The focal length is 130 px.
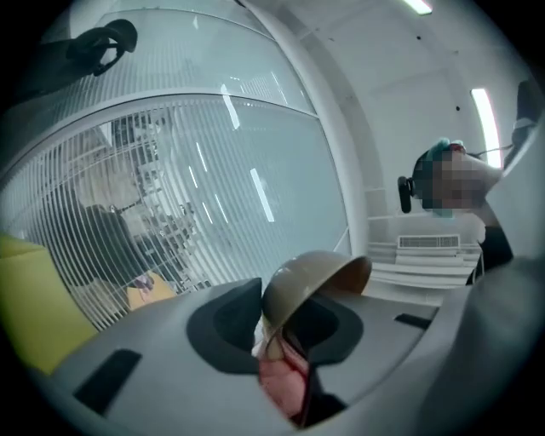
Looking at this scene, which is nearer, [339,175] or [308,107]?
[308,107]

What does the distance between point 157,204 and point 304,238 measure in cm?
64.4

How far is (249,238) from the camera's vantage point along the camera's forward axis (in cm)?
46.4

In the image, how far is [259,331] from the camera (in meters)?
0.45

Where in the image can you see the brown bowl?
(312, 278)

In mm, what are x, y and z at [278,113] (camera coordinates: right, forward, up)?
(29, 585, 561)

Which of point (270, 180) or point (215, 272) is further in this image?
point (270, 180)

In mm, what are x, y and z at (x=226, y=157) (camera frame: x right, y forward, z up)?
(-160, 412, 207)

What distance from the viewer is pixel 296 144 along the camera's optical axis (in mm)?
674

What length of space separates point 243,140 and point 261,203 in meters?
0.26

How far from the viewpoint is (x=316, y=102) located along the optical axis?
888 millimetres

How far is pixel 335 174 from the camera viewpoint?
3.295 feet

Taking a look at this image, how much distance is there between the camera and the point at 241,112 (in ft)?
1.45

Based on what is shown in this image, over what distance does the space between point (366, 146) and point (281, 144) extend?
5.352ft

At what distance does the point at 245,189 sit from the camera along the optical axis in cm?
46.0

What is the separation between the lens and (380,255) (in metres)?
1.67

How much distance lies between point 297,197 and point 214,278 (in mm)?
517
